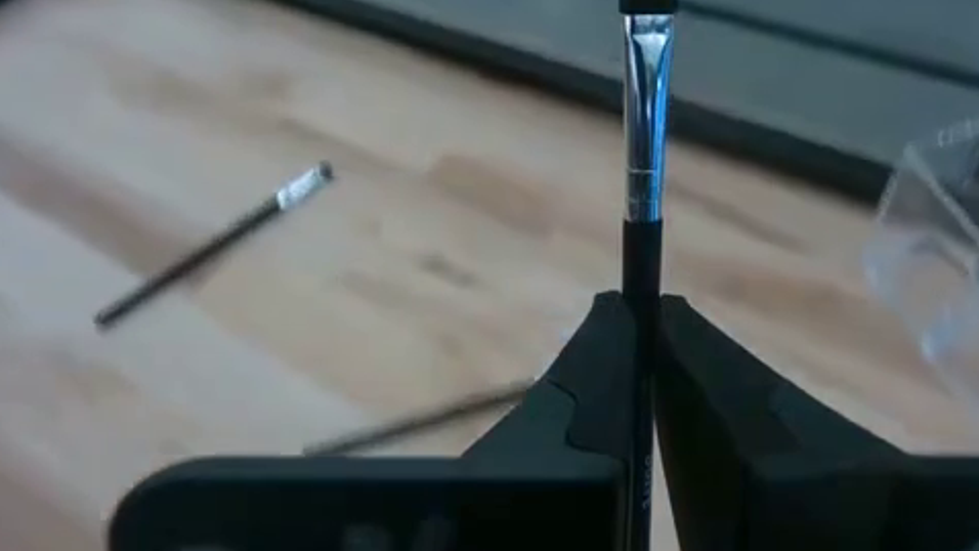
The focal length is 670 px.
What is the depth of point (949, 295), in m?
0.33
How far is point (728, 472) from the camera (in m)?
0.07
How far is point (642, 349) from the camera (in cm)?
8.9
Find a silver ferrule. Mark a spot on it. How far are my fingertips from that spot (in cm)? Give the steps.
Where the fingertips would meet: at (641, 317), depth ≈ 10.9 cm
Silver ferrule: at (650, 27), depth ≈ 9.2 cm
Ahead = object depth - fingertip depth = 9.2 - 10.9 = -1.7 cm
Right of the fingertips ≈ 0.0 cm
Down from the fingertips ≈ -4.3 cm
Distance = sqrt(ahead^2 + right^2 + down^2) = sqrt((-1.7)^2 + 0.0^2 + (-4.3)^2) = 4.6 cm
